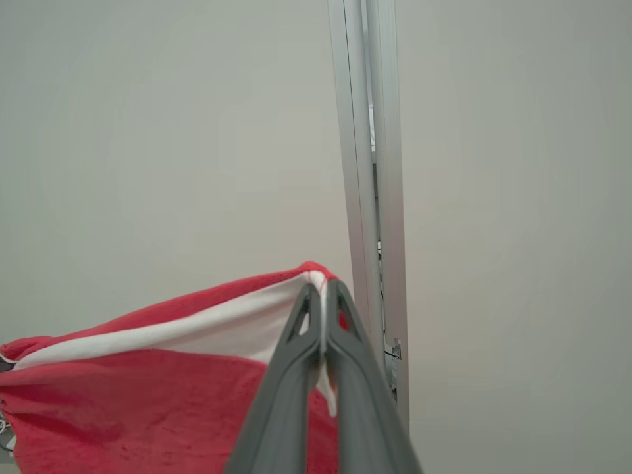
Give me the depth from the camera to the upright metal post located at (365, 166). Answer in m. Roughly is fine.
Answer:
about 0.42 metres
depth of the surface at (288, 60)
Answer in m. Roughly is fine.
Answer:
about 0.41 metres
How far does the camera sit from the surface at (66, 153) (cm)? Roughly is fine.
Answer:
about 57 centimetres
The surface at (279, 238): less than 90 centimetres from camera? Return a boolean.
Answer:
true
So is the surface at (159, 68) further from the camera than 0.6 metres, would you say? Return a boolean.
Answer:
false
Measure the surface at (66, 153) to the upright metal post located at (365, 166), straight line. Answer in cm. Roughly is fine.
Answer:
about 53 centimetres
